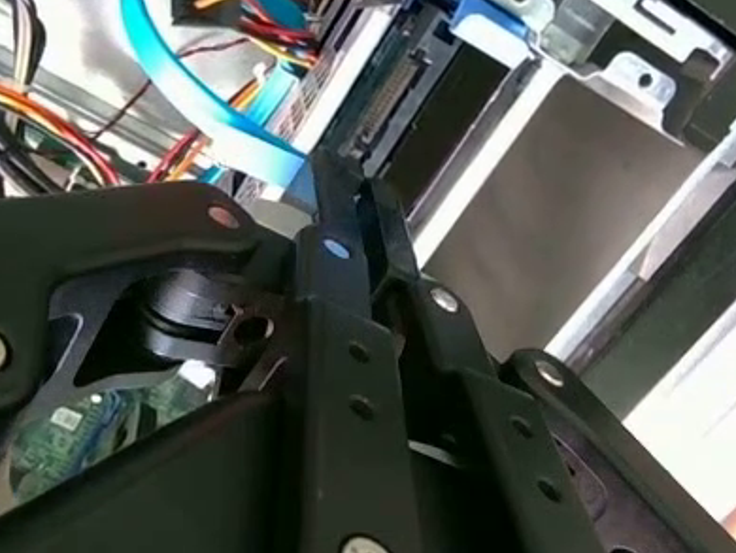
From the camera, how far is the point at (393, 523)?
7.1 cm

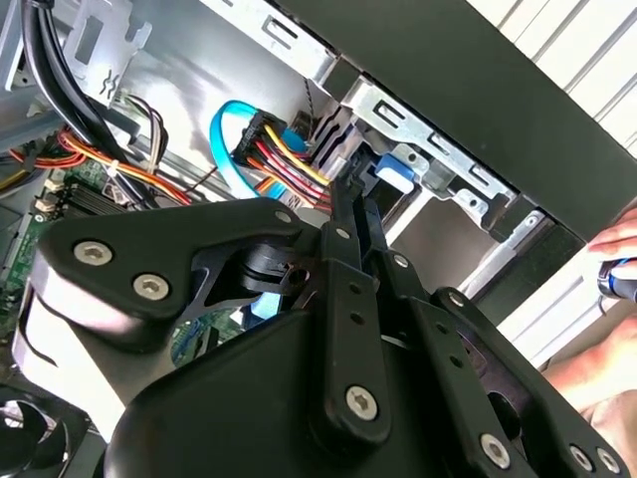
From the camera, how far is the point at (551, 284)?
40.1 cm

